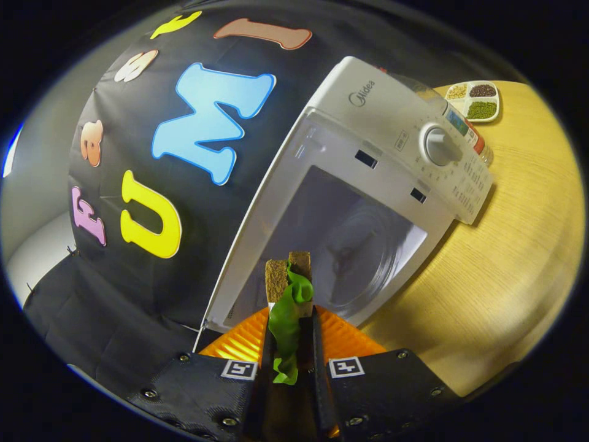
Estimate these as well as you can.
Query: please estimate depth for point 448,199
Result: ~160 millimetres
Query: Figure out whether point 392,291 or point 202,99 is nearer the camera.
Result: Point 392,291
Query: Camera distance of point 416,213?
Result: ~176 millimetres
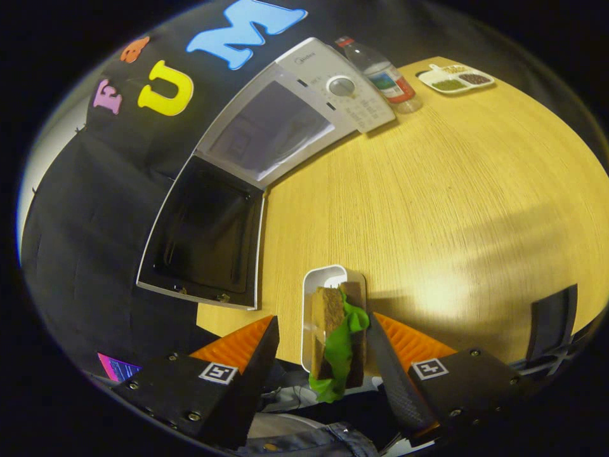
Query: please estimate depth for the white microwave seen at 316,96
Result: ~279 millimetres
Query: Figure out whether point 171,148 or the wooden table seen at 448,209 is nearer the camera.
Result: The wooden table seen at 448,209
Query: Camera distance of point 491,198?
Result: ~161 millimetres
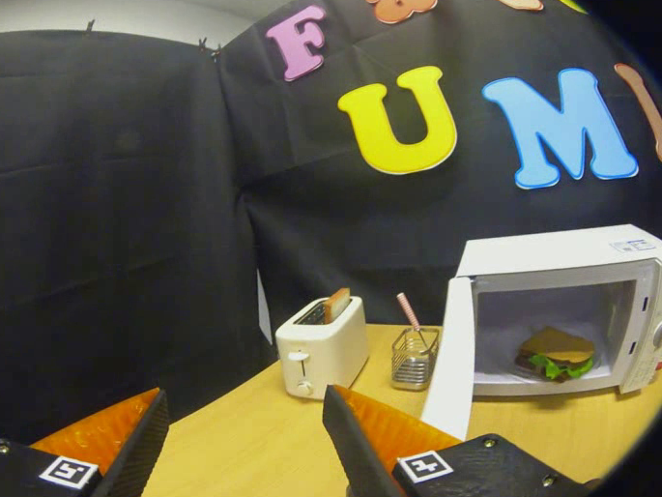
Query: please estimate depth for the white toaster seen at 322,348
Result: ~514 millimetres
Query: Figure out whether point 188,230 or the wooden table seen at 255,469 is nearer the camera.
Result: The wooden table seen at 255,469
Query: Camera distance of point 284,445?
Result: ~418 millimetres
